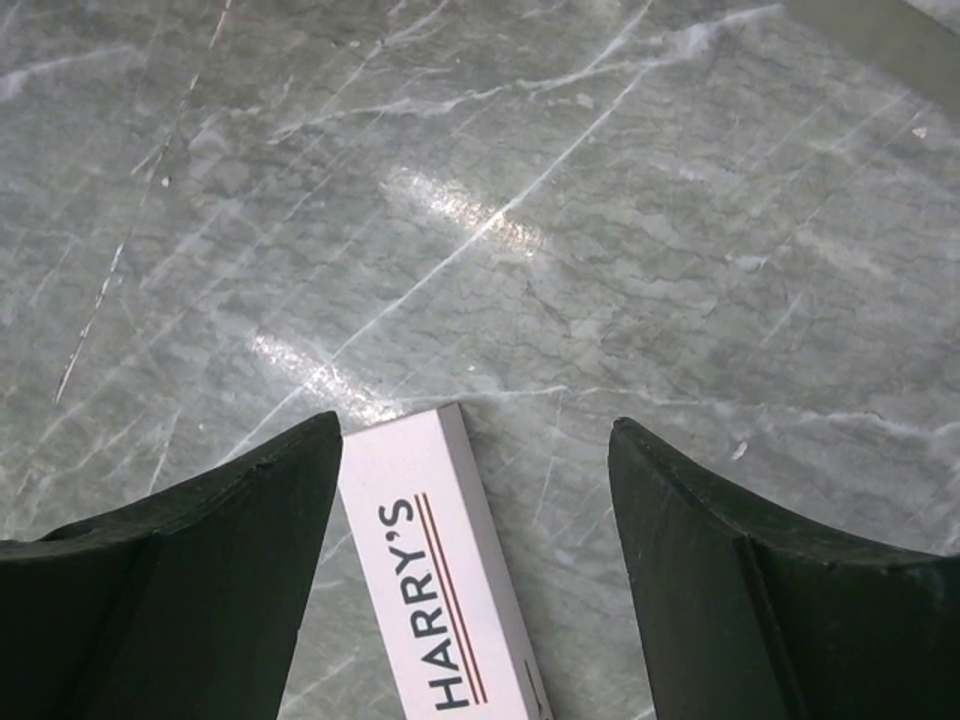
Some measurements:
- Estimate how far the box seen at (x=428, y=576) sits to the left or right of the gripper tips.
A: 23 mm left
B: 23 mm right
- A
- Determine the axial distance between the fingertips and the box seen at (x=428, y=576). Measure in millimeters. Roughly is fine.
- 11 mm
